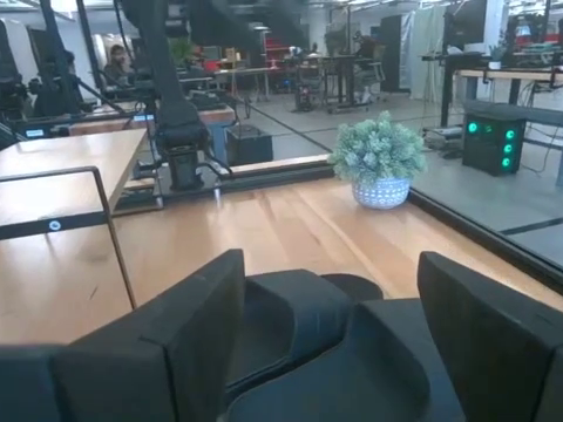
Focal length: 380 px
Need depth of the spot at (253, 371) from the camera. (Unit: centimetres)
29.1
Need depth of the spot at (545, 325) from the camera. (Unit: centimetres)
6.4
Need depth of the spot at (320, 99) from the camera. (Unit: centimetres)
456.3
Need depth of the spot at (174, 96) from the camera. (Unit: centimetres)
68.1
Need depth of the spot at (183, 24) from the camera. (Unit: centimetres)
39.7
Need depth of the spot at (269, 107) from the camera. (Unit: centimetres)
441.3
